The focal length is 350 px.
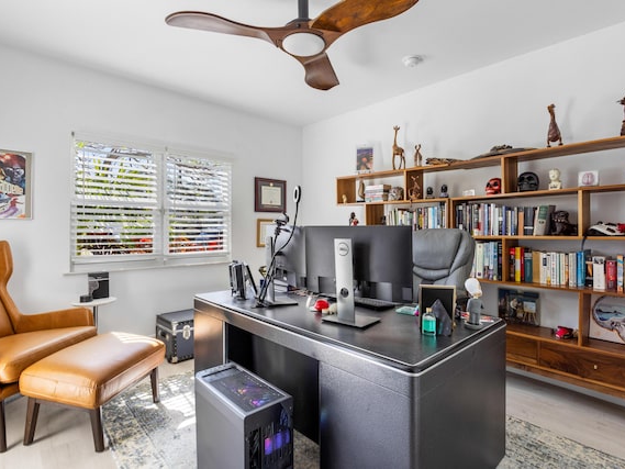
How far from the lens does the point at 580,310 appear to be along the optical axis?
2272mm

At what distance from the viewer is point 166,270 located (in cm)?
359

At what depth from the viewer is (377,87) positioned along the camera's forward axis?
11.3 ft

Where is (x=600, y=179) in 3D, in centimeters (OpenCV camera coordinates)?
(205, -39, 242)

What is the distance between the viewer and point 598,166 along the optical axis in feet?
8.00

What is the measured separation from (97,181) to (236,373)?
2417 millimetres

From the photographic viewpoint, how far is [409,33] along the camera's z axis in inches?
98.0

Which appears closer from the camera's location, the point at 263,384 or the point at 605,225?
the point at 263,384

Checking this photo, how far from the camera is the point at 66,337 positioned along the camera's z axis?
2.37 meters

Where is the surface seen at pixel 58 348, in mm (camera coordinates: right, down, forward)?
(-1624, 733, 2282)

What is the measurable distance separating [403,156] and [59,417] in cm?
347

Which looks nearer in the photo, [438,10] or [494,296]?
[438,10]

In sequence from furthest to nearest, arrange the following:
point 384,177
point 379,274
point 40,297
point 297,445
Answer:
point 384,177 > point 40,297 > point 297,445 > point 379,274

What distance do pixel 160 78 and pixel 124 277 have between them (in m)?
1.88

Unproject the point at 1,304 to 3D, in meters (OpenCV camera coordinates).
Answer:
(-2.20, 0.50, 2.53)

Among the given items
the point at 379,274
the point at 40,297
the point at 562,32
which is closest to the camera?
the point at 379,274

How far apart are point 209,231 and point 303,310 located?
233cm

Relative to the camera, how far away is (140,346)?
90.5 inches

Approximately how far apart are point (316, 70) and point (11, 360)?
2499 millimetres

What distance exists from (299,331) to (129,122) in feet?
9.43

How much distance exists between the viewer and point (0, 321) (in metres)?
2.47

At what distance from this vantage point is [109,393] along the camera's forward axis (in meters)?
1.97
